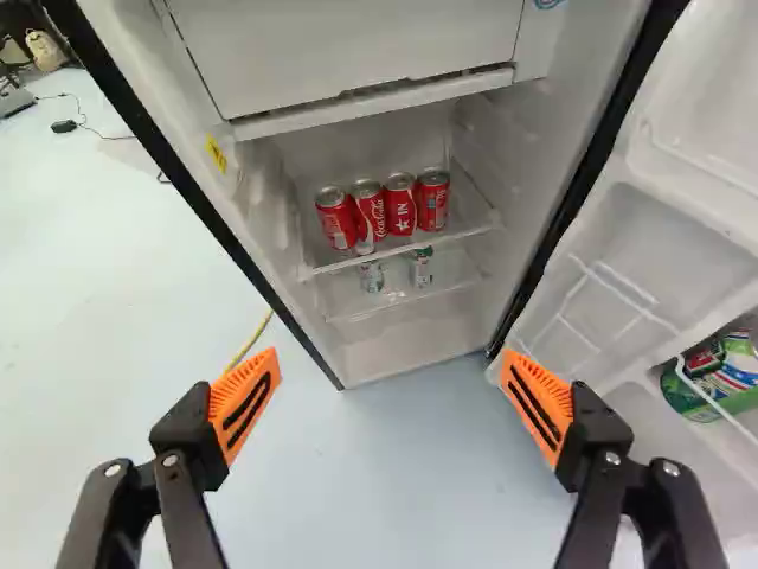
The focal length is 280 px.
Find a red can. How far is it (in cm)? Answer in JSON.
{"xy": [335, 206], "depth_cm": 45.2}
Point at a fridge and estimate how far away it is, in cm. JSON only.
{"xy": [590, 129], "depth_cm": 31.8}
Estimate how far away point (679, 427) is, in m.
0.32
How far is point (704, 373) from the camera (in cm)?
26.6
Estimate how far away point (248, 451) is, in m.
0.70
